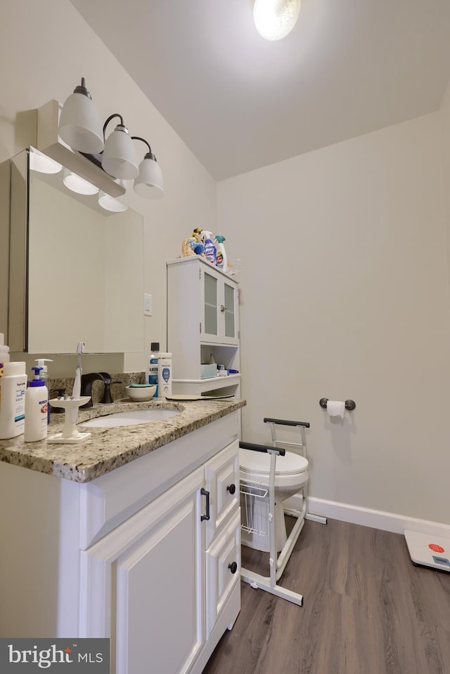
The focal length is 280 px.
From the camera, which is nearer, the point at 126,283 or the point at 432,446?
the point at 126,283

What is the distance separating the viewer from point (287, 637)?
3.53ft

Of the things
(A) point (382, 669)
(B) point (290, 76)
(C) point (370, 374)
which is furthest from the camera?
(C) point (370, 374)

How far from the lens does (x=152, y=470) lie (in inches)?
26.8

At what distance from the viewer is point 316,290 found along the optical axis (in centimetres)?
202

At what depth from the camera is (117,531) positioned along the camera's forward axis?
59 centimetres

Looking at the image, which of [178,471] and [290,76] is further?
[290,76]

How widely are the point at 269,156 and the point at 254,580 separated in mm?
2649

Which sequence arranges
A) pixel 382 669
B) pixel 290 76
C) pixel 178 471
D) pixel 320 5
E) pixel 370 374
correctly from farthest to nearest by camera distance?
pixel 370 374, pixel 290 76, pixel 320 5, pixel 382 669, pixel 178 471

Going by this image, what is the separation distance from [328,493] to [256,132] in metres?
2.51

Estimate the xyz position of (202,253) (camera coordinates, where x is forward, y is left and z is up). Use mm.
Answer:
(1772, 144, 531)

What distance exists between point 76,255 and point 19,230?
0.23 metres

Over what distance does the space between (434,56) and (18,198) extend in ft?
6.74

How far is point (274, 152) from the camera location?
2.09 metres

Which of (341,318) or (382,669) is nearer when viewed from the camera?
(382,669)

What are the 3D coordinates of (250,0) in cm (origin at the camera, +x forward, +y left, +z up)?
(119, -11, 143)

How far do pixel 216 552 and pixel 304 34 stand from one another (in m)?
2.22

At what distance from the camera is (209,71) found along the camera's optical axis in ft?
4.86

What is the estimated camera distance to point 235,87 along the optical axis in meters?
1.57

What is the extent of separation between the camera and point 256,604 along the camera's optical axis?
48.1 inches

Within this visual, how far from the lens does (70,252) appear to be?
1.13 meters

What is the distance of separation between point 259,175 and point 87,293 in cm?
175

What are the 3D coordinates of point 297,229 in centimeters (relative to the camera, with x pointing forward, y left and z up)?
(209, -54, 80)
